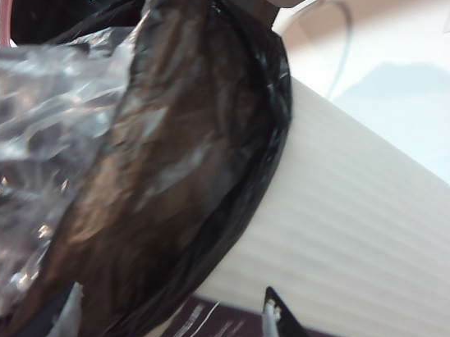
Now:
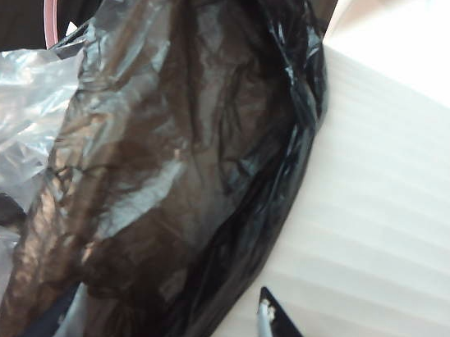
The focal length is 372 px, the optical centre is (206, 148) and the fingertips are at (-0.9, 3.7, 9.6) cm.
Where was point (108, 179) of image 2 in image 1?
[157, 153]
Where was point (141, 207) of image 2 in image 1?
[183, 173]
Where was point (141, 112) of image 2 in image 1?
[183, 105]
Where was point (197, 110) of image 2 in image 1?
[215, 108]
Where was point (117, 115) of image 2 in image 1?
[168, 106]
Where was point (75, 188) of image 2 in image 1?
[134, 157]
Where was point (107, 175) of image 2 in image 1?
[156, 150]
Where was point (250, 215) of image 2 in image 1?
[241, 190]
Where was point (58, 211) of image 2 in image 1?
[120, 174]
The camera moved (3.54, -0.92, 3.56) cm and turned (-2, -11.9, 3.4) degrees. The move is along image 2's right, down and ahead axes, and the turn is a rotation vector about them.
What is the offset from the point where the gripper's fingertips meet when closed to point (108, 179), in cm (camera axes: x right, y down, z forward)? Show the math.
Match in image 1: (157, 153)
Lens distortion: small
Corrected for the turn = (157, 153) rotated by (2, 11.9, -3.4) degrees = (235, 141)
Parallax in x = 235 − 108 = 127 px
Pixels from centre = 235 − 206 = 29 px
Depth = (focal length × move right − pixels from centre × move ahead) ÷ parallax = (372 × 3.54 − 29 × 3.56) ÷ 127 = (1316.88 − 103.24) ÷ 127 = 1213.64 ÷ 127 = 9.6 cm
Right of the camera = (x − centre x) × depth ÷ focal length = (108 − 206) × 9.6 ÷ 372 = -2.5 cm
Down from the camera = (y − centre y) × depth ÷ focal length = (179 − 148) × 9.6 ÷ 372 = 0.8 cm
Offset = (right, down, depth) − fingertips = (-2.5, 0.8, 9.6) − (-0.9, 3.7, 9.6) = (-1.6, -2.9, 0.0) cm
Is that point where the fingertips would close? no
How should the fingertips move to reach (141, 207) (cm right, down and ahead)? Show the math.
Match in image 1: (183, 173)
Lens distortion: small
Corrected for the turn = (183, 173) rotated by (2, 11.9, -3.4) degrees = (262, 159)
Parallax in x = 262 − 141 = 121 px
Pixels from centre = 262 − 206 = 56 px
Depth = (focal length × move right − pixels from centre × move ahead) ÷ parallax = (372 × 3.54 − 56 × 3.56) ÷ 121 = (1316.88 − 199.36) ÷ 121 = 1117.52 ÷ 121 = 9.2 cm
Right of the camera = (x − centre x) × depth ÷ focal length = (141 − 206) × 9.2 ÷ 372 = -1.6 cm
Down from the camera = (y − centre y) × depth ÷ focal length = (207 − 148) × 9.2 ÷ 372 = 1.5 cm
Offset = (right, down, depth) − fingertips = (-1.6, 1.5, 9.2) − (-0.9, 3.7, 9.6) = (-0.7, -2.2, -0.4) cm
Is that point where the fingertips would close? no
